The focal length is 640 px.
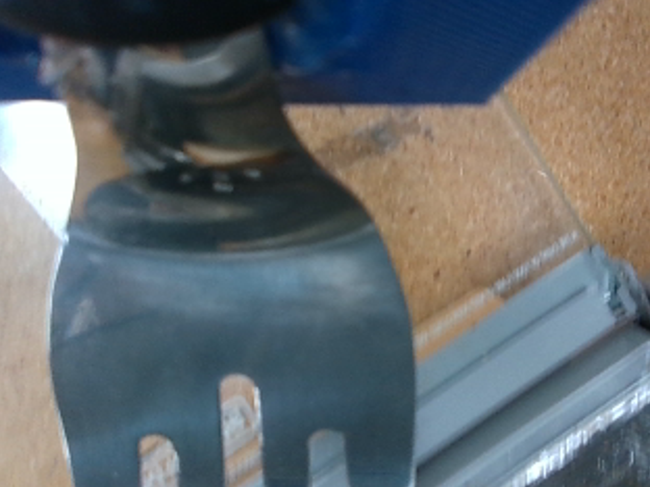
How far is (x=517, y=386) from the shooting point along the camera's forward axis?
0.612 feet

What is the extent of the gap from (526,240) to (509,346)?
80 millimetres

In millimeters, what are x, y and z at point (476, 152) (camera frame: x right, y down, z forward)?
(59, -35, 247)

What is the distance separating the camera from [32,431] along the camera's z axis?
0.243 m

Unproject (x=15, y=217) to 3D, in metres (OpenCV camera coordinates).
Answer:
(-0.109, -0.009, 0.230)

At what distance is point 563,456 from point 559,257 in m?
0.057

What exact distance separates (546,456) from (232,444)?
0.089 metres

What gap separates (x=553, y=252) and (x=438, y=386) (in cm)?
5.2

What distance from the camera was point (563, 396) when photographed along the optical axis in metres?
0.181

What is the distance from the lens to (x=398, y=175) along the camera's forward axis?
0.802ft

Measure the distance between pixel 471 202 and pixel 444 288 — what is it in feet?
0.117

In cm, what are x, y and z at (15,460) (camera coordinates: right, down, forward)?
(-11.6, 8.2, 24.4)

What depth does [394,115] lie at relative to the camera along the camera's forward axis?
24.0 centimetres

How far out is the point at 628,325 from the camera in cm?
18.6

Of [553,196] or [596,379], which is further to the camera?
[553,196]

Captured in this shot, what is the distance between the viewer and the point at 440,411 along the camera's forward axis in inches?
7.35

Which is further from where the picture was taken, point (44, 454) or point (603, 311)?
point (44, 454)

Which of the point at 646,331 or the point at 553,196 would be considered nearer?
the point at 646,331

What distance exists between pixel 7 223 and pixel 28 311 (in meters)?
0.032

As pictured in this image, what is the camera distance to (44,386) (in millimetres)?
240

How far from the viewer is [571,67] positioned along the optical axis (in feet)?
0.807
